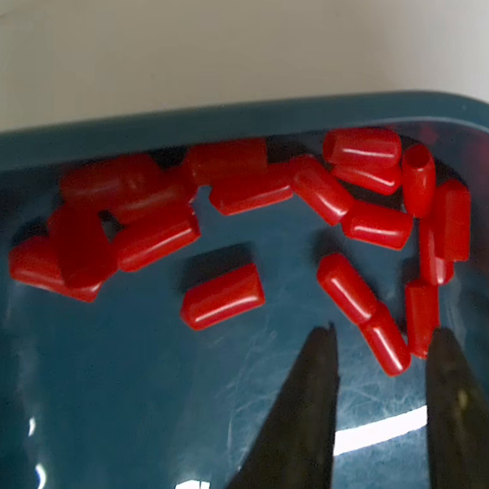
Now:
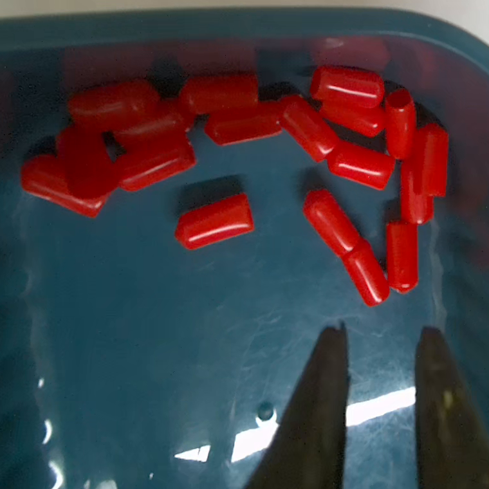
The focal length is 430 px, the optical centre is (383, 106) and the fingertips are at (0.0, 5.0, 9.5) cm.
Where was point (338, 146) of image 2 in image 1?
[352, 208]
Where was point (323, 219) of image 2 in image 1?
[339, 288]
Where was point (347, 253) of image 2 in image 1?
[366, 322]
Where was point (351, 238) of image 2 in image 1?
[369, 305]
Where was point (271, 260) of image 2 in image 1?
[284, 331]
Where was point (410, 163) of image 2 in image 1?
[430, 221]
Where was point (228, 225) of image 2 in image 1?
[237, 300]
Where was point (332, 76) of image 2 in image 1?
[347, 139]
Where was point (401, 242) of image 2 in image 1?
[421, 305]
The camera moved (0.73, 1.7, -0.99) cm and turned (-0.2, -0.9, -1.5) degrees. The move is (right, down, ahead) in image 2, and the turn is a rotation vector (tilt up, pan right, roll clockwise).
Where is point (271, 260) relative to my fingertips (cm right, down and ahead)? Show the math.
In image 1: (284, 331)
Lens distortion: small
Without the rotation = (284, 331) rotated by (0.2, 0.9, 1.5) degrees = (285, 326)
Parallax in y = 326 - 260 = 66 px
Pixels from centre = 326 - 106 = 220 px
Depth = (focal length * move down - pixels from centre * move ahead) / parallax = (430 * 1.7 - 220 * (-0.99)) / 66 = (731 - (-217.8)) / 66 = 948.8 / 66 = 14.4 cm
Right of the camera: about -3.7 cm
Down from the camera: about 4.9 cm
Offset = (right, down, depth) - fingertips = (-3.7, 4.9, 14.4) - (0.0, 5.0, 9.5) = (-3.7, -0.1, 4.9) cm
Between the fingers? no
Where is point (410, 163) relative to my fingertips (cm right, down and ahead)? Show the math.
In image 1: (430, 221)
Lens distortion: small
Without the rotation = (430, 221) rotated by (0.2, 0.9, 1.5) degrees = (434, 221)
Parallax in y = 221 - 163 = 58 px
Pixels from centre = 221 - 106 = 115 px
Depth = (focal length * move down - pixels from centre * move ahead) / parallax = (430 * 1.7 - 115 * (-0.99)) / 58 = (731 - (-113.85)) / 58 = 844.85 / 58 = 14.6 cm
Right of the camera = (x - centre x) * depth / focal length = (410 - 383) * 14.6 / 430 = 0.9 cm
Down from the camera = (y - centre y) * depth / focal length = (163 - 106) * 14.6 / 430 = 1.9 cm
Offset = (right, down, depth) - fingertips = (0.9, 1.9, 14.6) - (0.0, 5.0, 9.5) = (0.9, -3.1, 5.1) cm
Between the fingers? no
